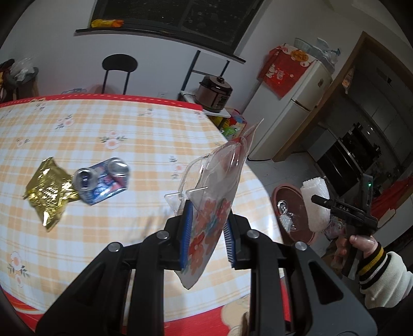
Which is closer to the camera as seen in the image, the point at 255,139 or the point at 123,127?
the point at 123,127

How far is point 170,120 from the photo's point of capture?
48.0 cm

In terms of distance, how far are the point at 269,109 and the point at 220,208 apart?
1.641m

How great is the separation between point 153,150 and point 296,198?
572 mm

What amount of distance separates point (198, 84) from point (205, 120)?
108.8cm

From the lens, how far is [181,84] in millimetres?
1354

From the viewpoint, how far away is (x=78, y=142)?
290 mm

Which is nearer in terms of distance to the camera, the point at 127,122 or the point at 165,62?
the point at 127,122

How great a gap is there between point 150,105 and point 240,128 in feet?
4.355

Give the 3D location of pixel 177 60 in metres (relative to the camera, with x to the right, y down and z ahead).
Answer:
(-0.253, -0.900, 1.127)

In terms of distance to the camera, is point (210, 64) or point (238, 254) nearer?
point (238, 254)

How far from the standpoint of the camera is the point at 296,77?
114.0 cm

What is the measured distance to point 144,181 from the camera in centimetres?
31.1

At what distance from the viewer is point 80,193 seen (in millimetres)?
210

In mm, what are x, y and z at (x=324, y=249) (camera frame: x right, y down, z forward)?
(1435, 1030, 1340)

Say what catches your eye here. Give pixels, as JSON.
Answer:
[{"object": "cream knit sleeve", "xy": [387, 279]}]

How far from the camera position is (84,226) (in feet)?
0.650

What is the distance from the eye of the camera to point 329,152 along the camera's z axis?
2426 millimetres
